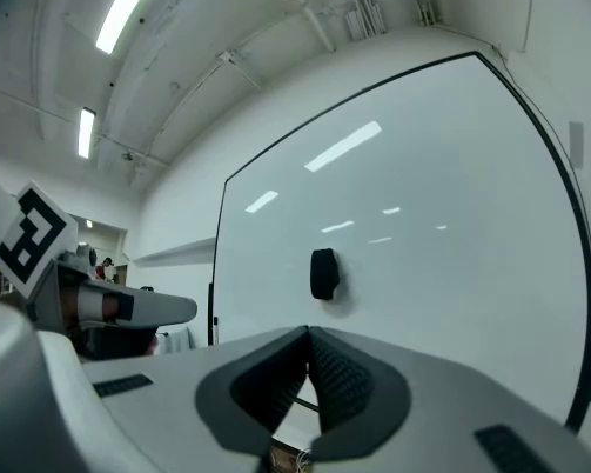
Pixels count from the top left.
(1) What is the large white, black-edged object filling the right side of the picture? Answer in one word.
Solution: Whiteboard
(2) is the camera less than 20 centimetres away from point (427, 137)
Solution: no
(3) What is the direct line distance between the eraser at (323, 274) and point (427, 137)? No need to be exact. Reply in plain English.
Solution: ~38 centimetres
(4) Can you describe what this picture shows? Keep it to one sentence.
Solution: A wide-angle view past a gripper's grey and black fingers shows a large whiteboard with a black object on it, in a white room with ceiling lights.
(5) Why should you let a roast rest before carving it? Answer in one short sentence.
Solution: Resting helps the meat hold on to its juices when it is cut.
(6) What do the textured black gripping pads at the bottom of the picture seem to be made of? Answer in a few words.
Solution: Rubber or flexible plastic
